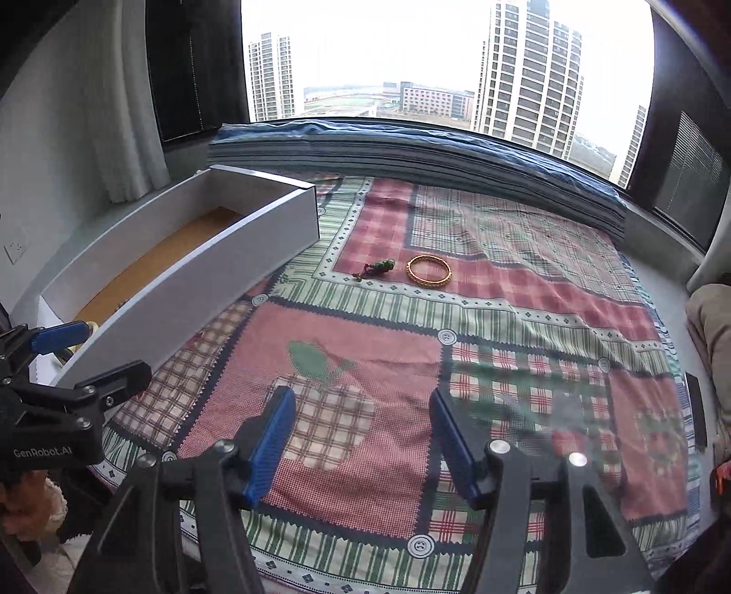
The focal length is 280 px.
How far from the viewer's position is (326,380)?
28.3cm

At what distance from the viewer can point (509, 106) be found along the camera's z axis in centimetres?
51.0

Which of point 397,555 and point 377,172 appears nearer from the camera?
point 397,555

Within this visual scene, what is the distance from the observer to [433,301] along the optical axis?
0.357 metres

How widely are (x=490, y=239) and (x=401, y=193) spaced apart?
0.207 meters

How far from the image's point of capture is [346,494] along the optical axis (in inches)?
8.05

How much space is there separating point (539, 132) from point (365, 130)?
48.4 centimetres

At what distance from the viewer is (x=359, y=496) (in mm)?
205

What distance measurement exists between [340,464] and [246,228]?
282 mm

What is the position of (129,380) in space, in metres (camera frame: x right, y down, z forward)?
(-0.122, 0.034, 0.107)

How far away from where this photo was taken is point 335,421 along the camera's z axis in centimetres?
25.5

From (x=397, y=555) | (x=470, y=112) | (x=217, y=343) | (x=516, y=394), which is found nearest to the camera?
(x=397, y=555)

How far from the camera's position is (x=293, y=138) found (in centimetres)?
59.1

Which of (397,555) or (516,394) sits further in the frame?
(516,394)

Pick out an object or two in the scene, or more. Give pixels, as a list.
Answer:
- gold bangle [430,271]

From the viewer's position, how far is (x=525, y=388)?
270mm

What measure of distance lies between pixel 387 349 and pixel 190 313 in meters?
0.241

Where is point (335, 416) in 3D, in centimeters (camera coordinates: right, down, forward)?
(-2.5, 9.7, 25.7)
